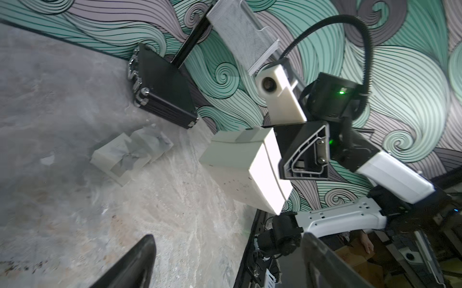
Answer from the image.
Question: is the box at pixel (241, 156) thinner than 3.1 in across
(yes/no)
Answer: no

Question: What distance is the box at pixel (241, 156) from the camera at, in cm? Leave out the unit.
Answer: 14.9

